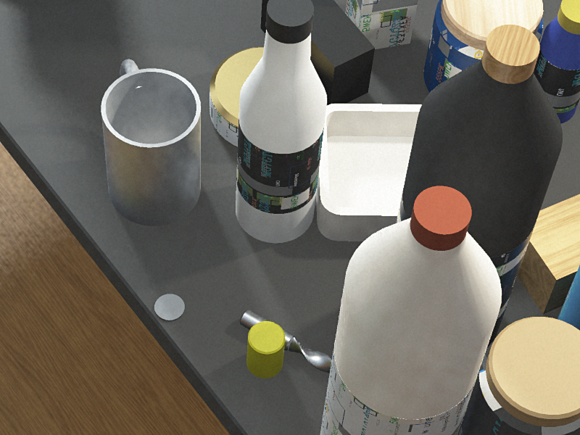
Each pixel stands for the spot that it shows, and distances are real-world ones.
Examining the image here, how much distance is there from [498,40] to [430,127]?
75 millimetres

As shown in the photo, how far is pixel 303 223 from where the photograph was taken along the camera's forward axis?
3.630 feet

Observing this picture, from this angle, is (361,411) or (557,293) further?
(557,293)

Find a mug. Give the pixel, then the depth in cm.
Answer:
[152,169], 105.4 cm

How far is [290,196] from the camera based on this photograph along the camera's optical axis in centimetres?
106.3

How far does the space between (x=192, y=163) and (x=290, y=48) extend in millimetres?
163

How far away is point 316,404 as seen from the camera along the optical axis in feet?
3.416

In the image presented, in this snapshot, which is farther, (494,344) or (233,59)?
(233,59)

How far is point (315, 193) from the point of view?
1097 millimetres

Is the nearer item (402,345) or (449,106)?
(402,345)

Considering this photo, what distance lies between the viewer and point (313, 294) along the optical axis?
3.577ft

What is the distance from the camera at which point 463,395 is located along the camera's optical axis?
0.871 metres

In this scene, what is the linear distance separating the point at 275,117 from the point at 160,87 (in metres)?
0.129

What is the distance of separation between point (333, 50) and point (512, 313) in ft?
0.806

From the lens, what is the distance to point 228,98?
1.142 metres

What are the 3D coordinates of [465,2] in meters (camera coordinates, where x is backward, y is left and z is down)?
(-1.125, -0.134, -0.163)

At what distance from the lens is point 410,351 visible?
2.630ft

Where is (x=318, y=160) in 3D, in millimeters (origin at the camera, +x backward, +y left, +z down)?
(-1056, -20, -41)
